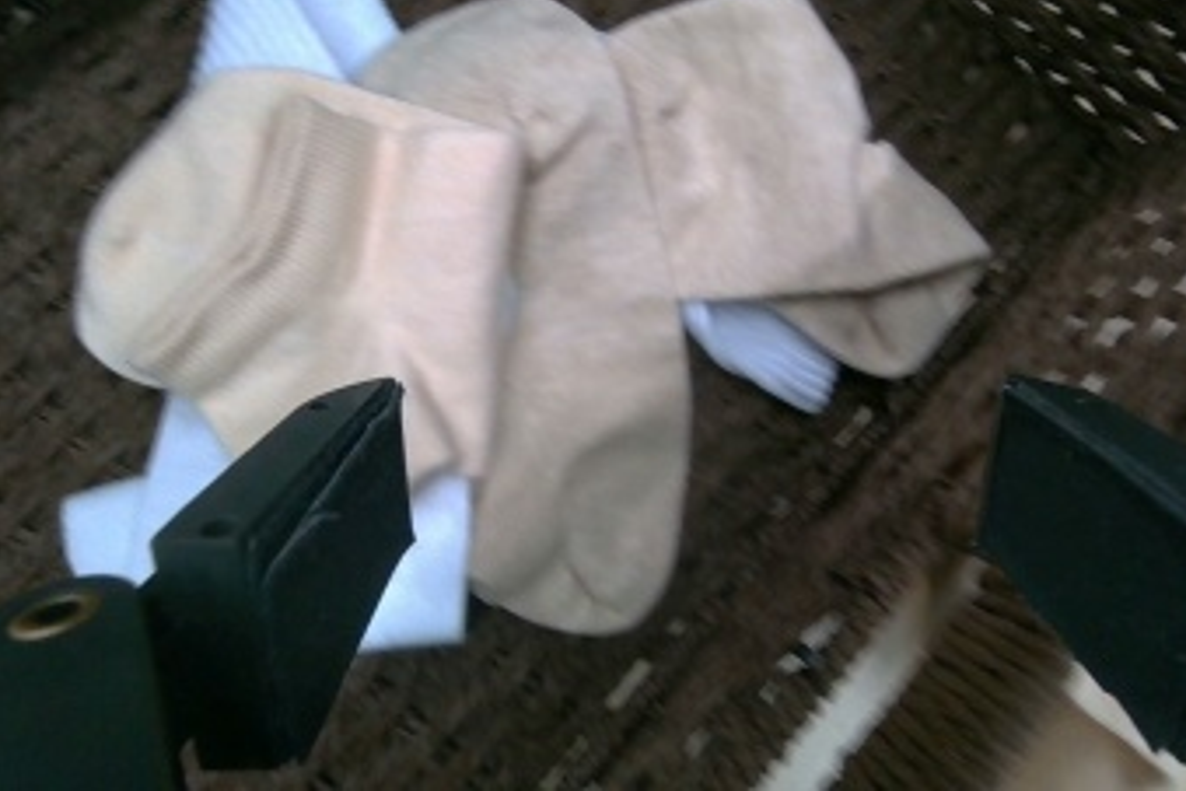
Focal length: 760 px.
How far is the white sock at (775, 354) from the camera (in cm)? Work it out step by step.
Actual size ≈ 4.7 cm
Opposite edges: (683, 302), (830, 385)
Size in pixels = √((830 − 683)² + (385 − 302)²) = 169 px
Depth = focal length × actual size ÷ size in pixels = 760 × 4.7 ÷ 169 = 21.1 cm
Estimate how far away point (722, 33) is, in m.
0.20
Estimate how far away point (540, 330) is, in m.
0.20
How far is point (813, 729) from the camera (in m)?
0.15
